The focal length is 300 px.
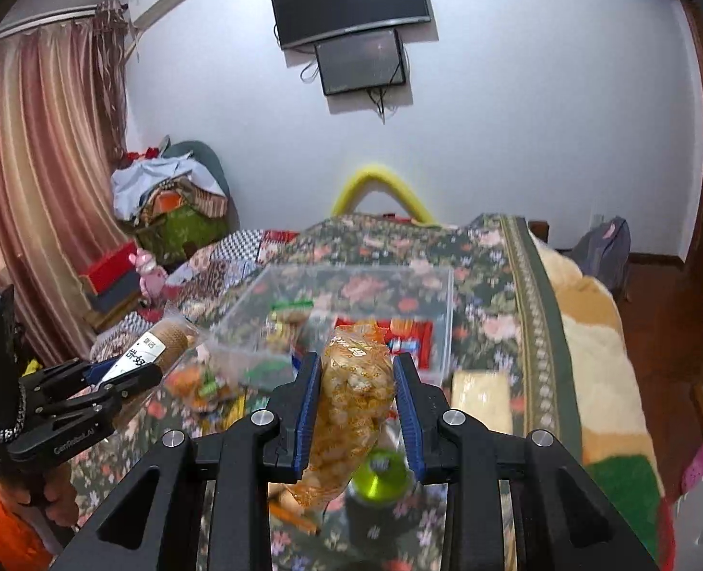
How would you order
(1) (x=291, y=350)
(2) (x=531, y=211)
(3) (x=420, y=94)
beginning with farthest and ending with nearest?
(2) (x=531, y=211) → (3) (x=420, y=94) → (1) (x=291, y=350)

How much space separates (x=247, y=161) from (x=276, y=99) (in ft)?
1.342

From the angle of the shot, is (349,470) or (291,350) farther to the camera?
(291,350)

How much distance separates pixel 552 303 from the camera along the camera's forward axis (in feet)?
1.121

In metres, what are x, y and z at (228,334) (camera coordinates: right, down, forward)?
(-0.144, 0.057, 0.324)

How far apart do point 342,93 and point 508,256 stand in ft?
3.941

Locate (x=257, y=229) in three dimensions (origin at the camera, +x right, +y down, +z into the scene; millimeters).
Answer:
(-594, -357, 1788)

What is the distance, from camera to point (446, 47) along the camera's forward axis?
0.969 meters

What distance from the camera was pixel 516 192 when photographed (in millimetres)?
1277

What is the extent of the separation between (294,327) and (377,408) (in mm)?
253

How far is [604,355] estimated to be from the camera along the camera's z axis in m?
0.258

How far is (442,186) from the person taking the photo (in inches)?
54.31

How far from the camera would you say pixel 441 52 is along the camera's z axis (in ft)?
3.252

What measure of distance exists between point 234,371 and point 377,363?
25.5 cm

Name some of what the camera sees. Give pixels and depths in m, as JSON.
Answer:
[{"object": "pale wrapped block", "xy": [481, 399], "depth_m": 0.223}, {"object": "roll", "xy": [156, 347], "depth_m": 0.189}, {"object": "green jelly cup", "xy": [380, 471], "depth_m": 0.188}, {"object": "orange packet", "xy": [194, 385], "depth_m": 0.295}, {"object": "red packet", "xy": [406, 337], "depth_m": 0.309}, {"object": "bin", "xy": [440, 279], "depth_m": 0.340}]

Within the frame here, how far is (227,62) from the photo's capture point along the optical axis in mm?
1209

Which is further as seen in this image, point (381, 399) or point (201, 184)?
point (201, 184)

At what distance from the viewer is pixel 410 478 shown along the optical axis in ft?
0.679
